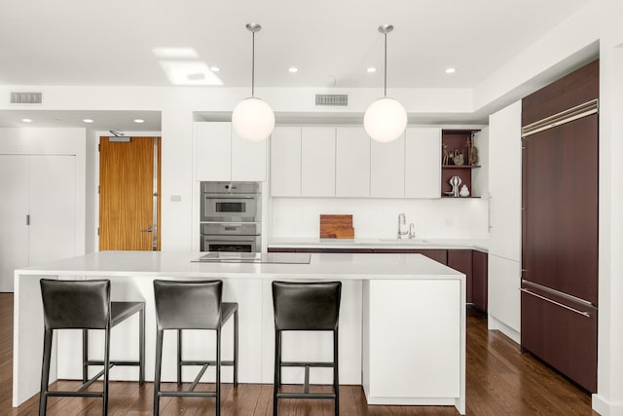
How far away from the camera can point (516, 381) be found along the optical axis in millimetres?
2889

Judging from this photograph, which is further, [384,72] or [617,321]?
[384,72]

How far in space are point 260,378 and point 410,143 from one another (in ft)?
11.0

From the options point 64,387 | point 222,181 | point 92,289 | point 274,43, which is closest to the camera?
point 92,289

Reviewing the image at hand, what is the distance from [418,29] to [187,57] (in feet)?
7.00

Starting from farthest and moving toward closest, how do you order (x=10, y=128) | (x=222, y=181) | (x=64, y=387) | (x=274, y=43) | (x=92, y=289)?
(x=10, y=128) > (x=222, y=181) > (x=274, y=43) > (x=64, y=387) > (x=92, y=289)

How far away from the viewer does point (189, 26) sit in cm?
302

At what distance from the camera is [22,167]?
5555 mm

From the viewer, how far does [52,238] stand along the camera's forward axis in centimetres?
556

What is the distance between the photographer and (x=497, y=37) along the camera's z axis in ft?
10.4

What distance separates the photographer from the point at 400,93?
4512 millimetres

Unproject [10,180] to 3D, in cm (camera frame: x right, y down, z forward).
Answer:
(-439, -40, 556)

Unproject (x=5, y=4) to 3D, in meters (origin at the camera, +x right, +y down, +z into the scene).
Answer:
(-2.15, -1.43, 2.69)

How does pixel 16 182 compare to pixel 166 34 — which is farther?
pixel 16 182

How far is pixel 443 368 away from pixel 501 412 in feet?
1.55

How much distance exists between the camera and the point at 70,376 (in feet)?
9.38

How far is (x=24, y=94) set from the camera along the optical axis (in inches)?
175

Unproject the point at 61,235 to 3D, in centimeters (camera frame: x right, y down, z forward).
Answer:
(-363, 40, 555)

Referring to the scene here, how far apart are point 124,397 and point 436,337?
2133 mm

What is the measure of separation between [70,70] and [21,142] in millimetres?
2342

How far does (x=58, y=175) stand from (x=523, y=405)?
6.14m

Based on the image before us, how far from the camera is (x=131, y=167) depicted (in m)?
5.56

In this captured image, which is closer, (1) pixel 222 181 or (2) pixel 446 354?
(2) pixel 446 354
